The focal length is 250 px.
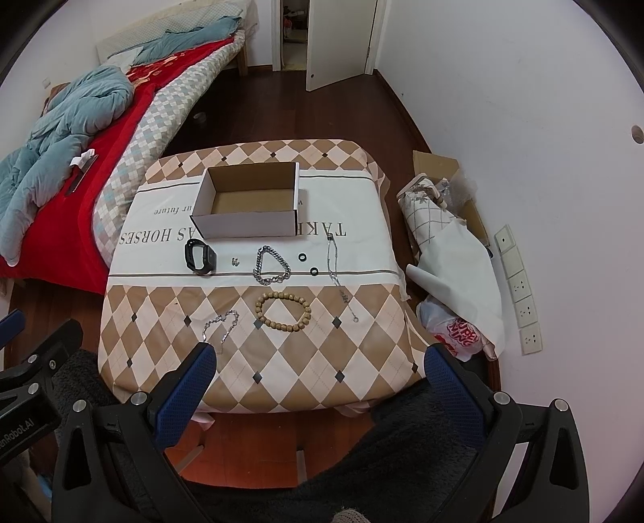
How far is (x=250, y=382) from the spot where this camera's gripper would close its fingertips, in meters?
0.261

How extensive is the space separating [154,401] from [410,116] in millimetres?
1788

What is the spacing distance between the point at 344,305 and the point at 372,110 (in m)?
1.632

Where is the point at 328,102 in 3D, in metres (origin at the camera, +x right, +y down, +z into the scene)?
(0.058, -1.203, 1.450)

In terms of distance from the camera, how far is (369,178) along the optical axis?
1.697 ft

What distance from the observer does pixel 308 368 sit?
1.145 ft

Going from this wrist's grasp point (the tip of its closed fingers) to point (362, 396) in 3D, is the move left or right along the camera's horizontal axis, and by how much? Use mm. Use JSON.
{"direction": "right", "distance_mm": 61}

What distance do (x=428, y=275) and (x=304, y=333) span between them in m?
0.535

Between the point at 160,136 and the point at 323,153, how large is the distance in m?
0.554

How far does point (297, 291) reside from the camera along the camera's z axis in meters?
0.399

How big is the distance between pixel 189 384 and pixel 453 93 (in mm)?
1350

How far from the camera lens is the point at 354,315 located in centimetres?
38.7

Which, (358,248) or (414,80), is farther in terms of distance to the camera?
(414,80)

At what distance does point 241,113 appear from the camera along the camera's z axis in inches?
53.18

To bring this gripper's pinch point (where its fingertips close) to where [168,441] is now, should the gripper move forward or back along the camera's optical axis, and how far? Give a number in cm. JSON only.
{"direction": "back", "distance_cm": 7.2}

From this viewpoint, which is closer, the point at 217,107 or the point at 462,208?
the point at 462,208

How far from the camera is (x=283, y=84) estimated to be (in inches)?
62.20

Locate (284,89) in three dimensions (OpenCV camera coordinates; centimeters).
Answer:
(-27.9, -143.0, 152.7)

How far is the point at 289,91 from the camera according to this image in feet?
4.947

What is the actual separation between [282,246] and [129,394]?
15.85 inches

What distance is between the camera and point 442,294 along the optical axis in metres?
0.715

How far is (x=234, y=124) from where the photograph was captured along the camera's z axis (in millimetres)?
1293

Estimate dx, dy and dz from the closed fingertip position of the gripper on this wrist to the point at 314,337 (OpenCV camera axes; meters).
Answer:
(-0.009, 0.060, 0.241)

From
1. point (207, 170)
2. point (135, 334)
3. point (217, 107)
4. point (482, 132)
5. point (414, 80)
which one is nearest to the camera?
point (135, 334)

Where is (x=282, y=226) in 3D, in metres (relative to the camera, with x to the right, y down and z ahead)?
(-0.064, -0.080, 0.411)

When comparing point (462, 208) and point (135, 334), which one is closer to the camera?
point (135, 334)

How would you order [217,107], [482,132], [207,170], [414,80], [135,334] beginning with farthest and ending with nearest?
1. [217,107]
2. [414,80]
3. [482,132]
4. [207,170]
5. [135,334]
